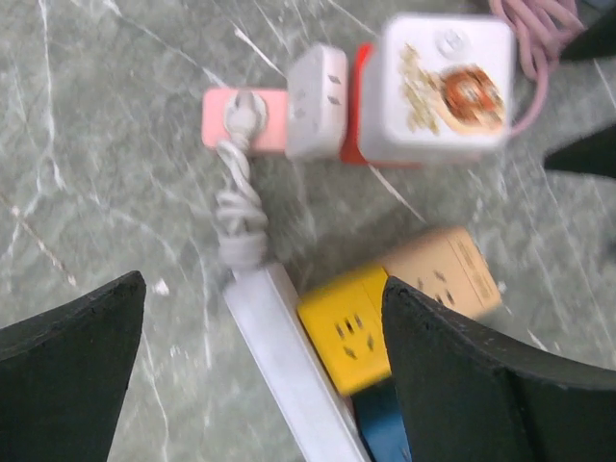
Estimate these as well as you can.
forward distance from the gripper tips along the tool axis to the white socket at pixel (x=319, y=71) = 14.7 cm
the white socket at pixel (x=319, y=71) lateral offset from jaws = right 2.8 cm
gripper tip distance to the pink socket at pixel (x=270, y=140) = 16.4 cm
